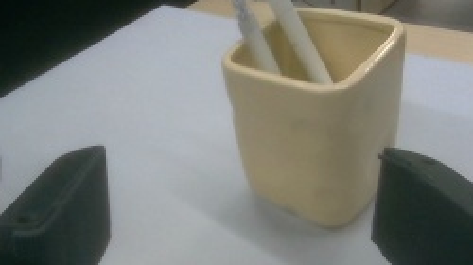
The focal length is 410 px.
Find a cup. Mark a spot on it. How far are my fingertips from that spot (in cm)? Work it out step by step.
Where the fingertips would meet: at (235, 175), depth ≈ 11.2 cm
Cup: at (315, 110), depth ≈ 20.2 cm
Forward = object depth - fingertip depth = 20.2 - 11.2 = 9.0 cm
Right of the fingertips ≈ 4.6 cm
Down from the fingertips ≈ -2.5 cm
Total distance = √(forward² + right² + down²) = √(9.0² + 4.6² + (-2.5)²) = 10.4 cm
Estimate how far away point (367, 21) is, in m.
0.239
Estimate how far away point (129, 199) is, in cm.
32.6
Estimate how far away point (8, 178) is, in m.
0.378
